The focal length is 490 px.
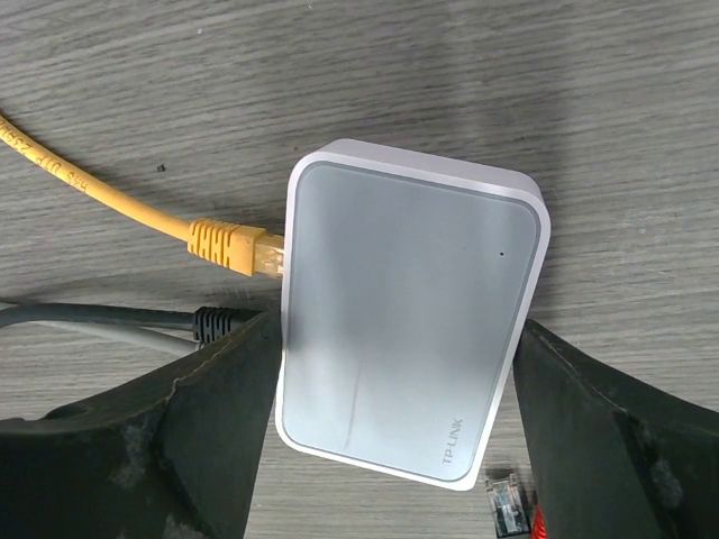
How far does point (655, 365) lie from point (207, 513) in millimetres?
136

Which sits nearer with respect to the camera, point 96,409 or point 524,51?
point 96,409

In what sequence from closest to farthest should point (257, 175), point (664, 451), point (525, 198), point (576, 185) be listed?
1. point (664, 451)
2. point (525, 198)
3. point (576, 185)
4. point (257, 175)

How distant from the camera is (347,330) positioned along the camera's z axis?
0.137 meters

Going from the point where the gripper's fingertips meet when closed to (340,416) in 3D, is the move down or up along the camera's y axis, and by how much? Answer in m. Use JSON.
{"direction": "down", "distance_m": 0.027}

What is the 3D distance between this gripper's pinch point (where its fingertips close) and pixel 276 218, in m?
0.052

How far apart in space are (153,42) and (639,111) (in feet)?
0.457

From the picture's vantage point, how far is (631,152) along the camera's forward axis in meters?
0.126

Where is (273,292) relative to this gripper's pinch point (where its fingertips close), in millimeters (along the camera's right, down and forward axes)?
(-41, -9, 23)

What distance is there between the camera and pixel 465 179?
11.2 centimetres

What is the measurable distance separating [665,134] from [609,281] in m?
0.045

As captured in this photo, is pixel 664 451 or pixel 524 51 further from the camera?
pixel 524 51

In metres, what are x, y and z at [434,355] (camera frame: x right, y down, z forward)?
(0.021, 0.024, 0.133)

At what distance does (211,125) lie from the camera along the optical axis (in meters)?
0.154

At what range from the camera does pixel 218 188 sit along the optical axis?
0.162 meters

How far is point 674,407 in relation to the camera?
7.4 centimetres

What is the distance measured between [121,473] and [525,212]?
3.65 inches

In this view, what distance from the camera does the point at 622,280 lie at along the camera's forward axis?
140mm

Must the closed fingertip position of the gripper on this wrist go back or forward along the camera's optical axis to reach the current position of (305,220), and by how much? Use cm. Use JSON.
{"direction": "back", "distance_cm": 2.2}

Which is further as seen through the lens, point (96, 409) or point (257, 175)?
point (257, 175)

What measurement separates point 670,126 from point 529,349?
70mm

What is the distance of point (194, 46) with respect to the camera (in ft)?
0.478

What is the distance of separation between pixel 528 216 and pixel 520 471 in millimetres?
113

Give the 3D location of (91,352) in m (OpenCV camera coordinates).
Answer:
(-0.108, 0.033, 0.206)

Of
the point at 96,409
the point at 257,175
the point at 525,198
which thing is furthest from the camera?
the point at 257,175

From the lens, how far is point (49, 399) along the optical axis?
0.223 meters

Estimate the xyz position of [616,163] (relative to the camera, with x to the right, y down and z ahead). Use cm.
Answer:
(7.1, -3.0, 12.8)
